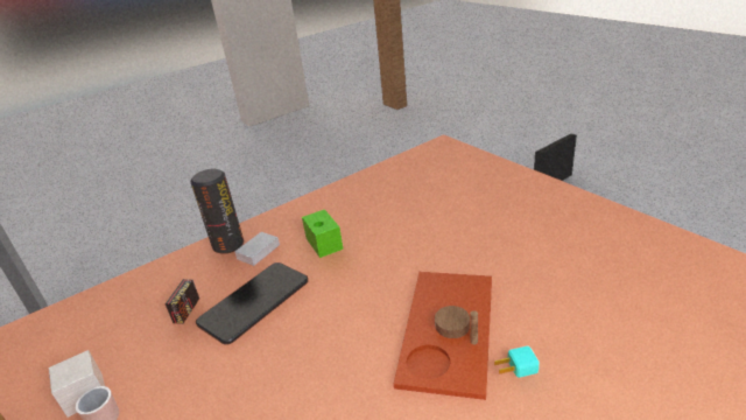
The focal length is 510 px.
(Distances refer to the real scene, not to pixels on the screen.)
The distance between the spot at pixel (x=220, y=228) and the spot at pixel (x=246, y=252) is 5.6 centimetres.
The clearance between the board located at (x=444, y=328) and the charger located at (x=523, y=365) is 0.7 centimetres.
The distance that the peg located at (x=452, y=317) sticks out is 1.3 centimetres.
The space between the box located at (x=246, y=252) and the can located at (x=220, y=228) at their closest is 1.6 centimetres.
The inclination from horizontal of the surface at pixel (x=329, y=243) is 90°.
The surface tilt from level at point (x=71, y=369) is 0°.
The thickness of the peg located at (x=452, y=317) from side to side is 4.3 centimetres.
